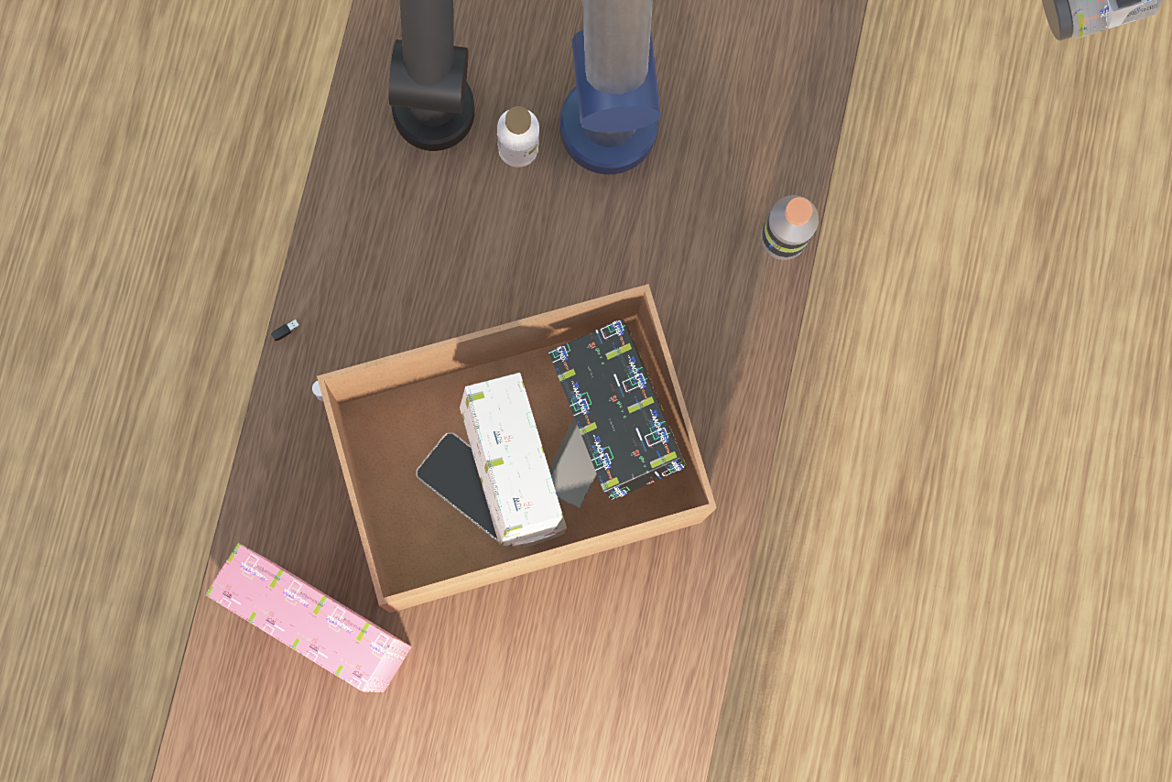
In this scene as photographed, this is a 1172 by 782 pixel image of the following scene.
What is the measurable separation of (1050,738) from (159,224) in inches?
66.98

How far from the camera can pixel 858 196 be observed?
121.25 inches

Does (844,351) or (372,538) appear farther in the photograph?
(844,351)

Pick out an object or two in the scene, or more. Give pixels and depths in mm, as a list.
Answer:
- bottle [789,227]: 2089 mm

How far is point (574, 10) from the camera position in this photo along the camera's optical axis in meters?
2.233

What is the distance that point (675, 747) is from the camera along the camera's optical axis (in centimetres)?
208.7

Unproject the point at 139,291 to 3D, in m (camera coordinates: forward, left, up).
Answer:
(3.005, 0.745, 0.166)

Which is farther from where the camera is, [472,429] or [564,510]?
[564,510]

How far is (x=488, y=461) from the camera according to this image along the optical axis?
1923 mm

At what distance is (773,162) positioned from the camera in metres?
2.210

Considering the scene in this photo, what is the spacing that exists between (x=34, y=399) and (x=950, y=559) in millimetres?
1536

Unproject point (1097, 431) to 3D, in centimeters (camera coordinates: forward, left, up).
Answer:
(302.6, -85.9, -6.8)

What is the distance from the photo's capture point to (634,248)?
7.169 feet

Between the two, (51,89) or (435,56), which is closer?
(435,56)

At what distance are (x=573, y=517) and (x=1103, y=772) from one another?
4.161 ft

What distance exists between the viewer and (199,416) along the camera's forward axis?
297.4 cm

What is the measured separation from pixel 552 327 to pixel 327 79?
1.195 m

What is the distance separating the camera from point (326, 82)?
3078 millimetres
